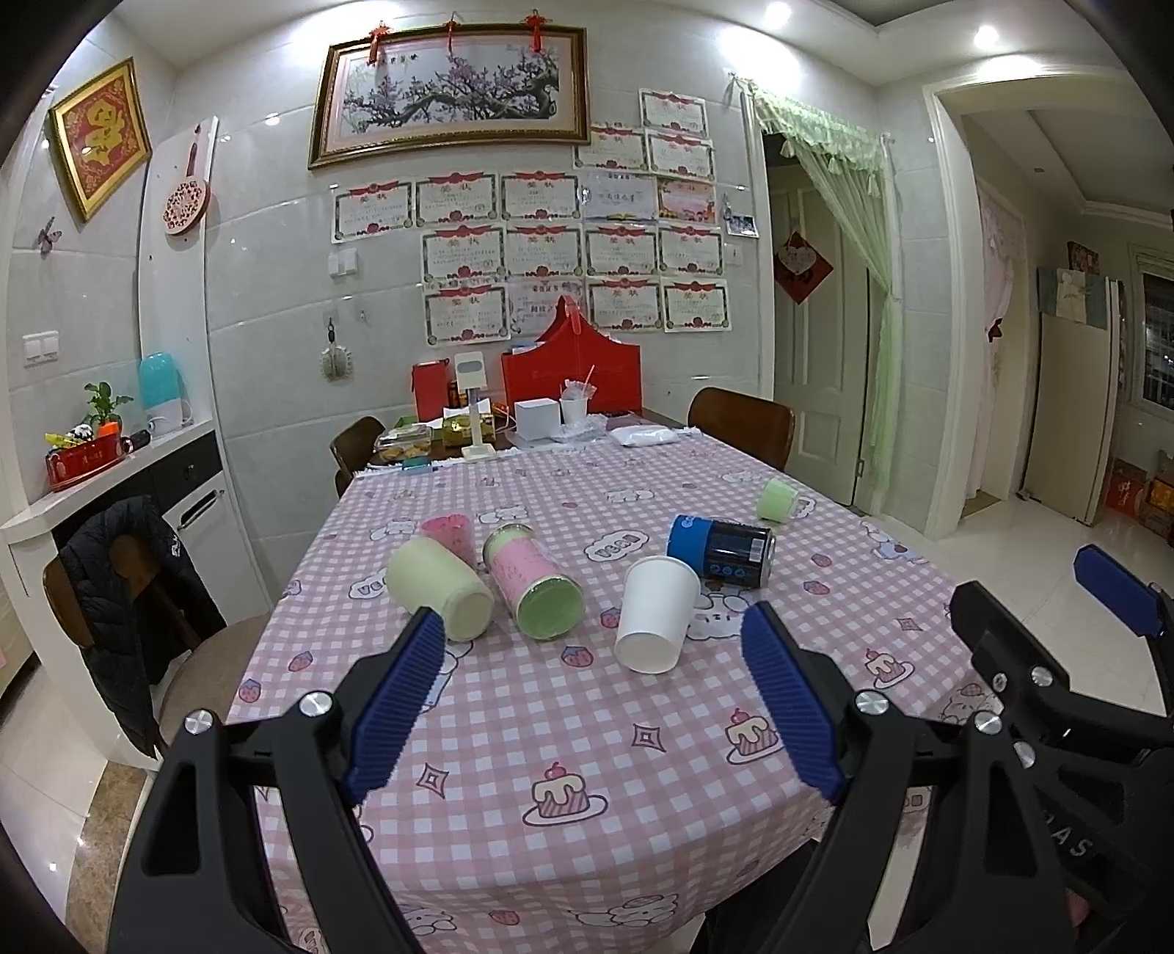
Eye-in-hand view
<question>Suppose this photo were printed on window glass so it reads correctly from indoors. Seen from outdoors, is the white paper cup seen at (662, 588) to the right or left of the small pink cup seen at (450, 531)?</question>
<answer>left</answer>
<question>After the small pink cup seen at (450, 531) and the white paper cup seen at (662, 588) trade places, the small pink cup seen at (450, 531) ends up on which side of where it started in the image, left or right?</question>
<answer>right</answer>
